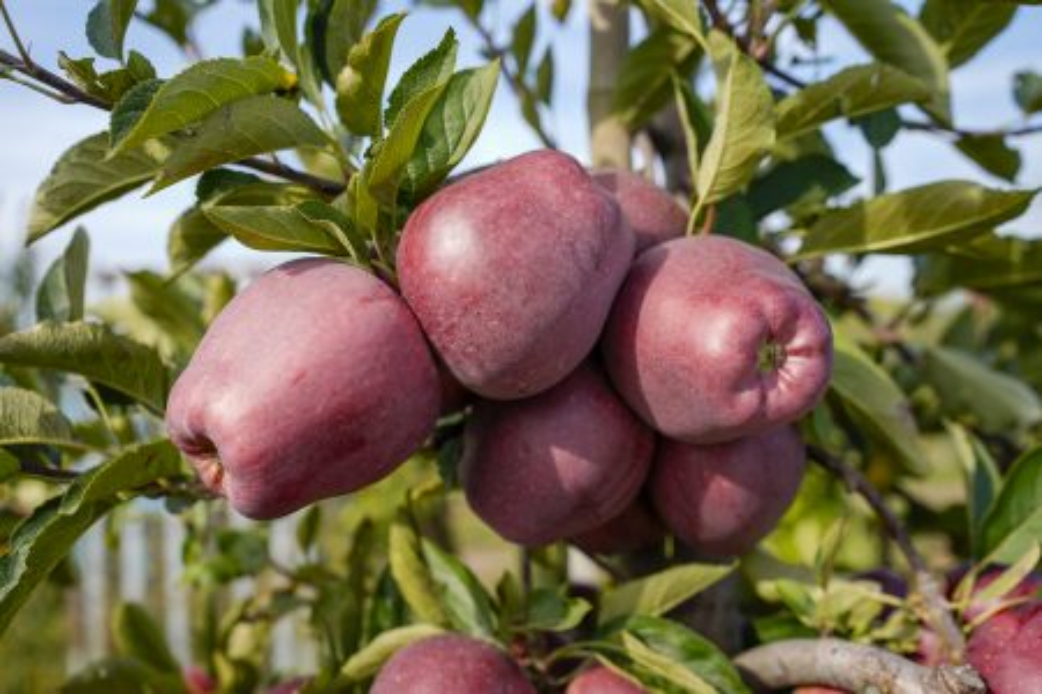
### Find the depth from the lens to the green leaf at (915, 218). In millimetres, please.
Close to 629 millimetres.

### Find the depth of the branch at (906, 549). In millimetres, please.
Close to 607 millimetres.

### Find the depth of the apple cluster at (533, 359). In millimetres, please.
Close to 531 millimetres.

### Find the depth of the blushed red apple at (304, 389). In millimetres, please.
Close to 508 millimetres.

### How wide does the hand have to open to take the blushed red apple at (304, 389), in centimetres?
Around 7.4 centimetres across.

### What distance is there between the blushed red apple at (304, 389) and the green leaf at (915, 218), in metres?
I'd say 0.238 metres.

